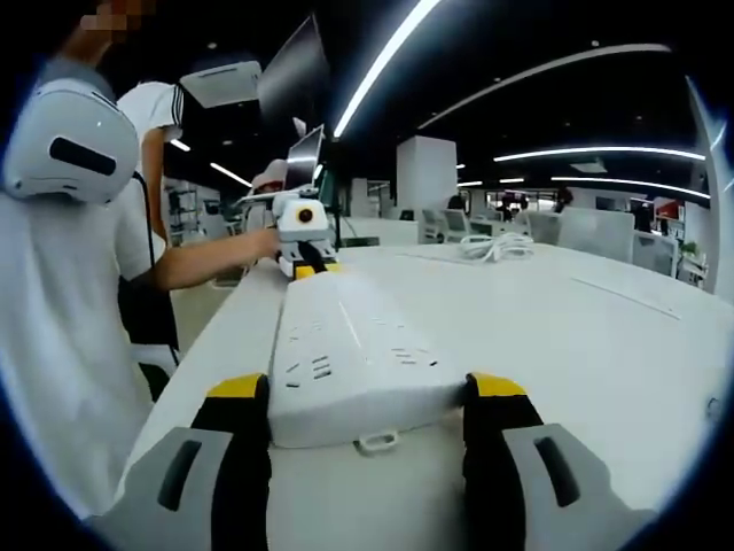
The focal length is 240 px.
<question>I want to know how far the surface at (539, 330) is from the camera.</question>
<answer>Around 18.9 centimetres.</answer>
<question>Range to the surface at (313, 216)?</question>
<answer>It's 35.2 centimetres away.</answer>
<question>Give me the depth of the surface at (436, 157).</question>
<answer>Close to 456.3 centimetres.</answer>
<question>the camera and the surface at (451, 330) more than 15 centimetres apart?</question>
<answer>Yes</answer>
